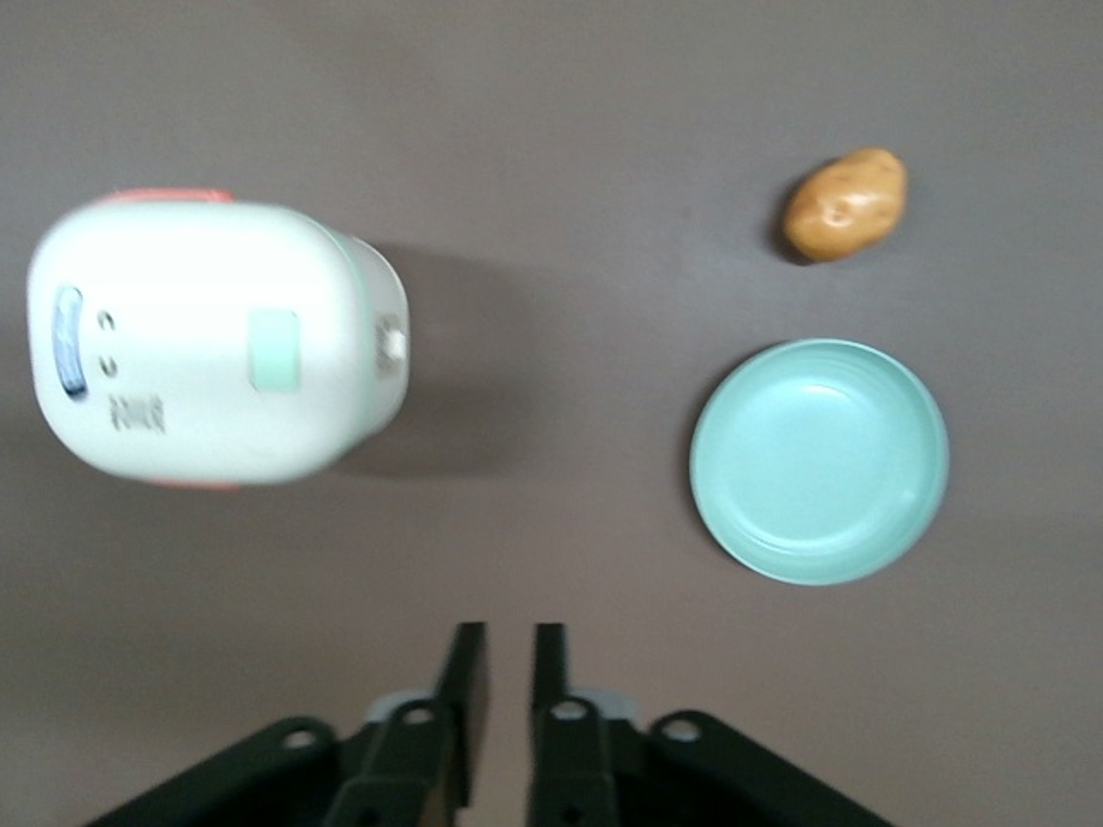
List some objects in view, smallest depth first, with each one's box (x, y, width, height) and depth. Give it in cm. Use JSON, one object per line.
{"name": "brown potato", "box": [782, 146, 125, 116], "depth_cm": 46.7}
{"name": "turquoise plate", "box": [691, 339, 257, 247], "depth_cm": 53.8}

